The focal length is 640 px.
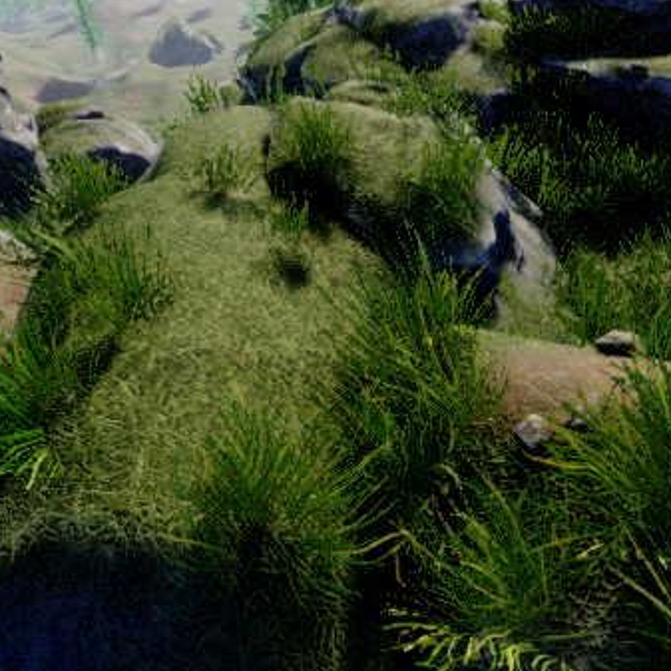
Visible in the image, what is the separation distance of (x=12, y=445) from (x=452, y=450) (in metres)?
2.55

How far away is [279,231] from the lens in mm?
5723

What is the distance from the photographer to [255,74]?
13.0m

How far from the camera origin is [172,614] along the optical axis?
3.23 meters

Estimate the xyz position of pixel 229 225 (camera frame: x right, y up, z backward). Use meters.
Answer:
(-0.99, 1.04, -5.76)

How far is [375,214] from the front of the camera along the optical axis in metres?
6.09

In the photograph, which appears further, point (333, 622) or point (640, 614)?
point (333, 622)

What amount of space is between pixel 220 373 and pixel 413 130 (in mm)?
4019

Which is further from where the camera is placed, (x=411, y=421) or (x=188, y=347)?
(x=188, y=347)

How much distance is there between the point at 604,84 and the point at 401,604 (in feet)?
28.6

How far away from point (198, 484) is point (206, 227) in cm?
286

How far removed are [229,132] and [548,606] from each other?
250 inches

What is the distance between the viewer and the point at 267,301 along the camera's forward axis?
4.97 meters

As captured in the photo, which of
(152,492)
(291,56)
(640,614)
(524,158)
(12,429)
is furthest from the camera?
(291,56)

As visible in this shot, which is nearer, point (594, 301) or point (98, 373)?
point (98, 373)

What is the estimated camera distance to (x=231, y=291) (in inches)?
193

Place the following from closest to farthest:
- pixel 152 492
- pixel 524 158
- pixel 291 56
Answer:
pixel 152 492 < pixel 524 158 < pixel 291 56

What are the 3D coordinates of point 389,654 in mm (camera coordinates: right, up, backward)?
(253, -1545, -3549)

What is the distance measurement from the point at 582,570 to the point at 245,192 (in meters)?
4.47

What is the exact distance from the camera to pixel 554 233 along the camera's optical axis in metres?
8.96

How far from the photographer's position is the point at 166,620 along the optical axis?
10.6 ft

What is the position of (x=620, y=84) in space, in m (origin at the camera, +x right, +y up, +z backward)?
(4.31, 3.83, -9.38)

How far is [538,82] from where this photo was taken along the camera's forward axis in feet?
33.7
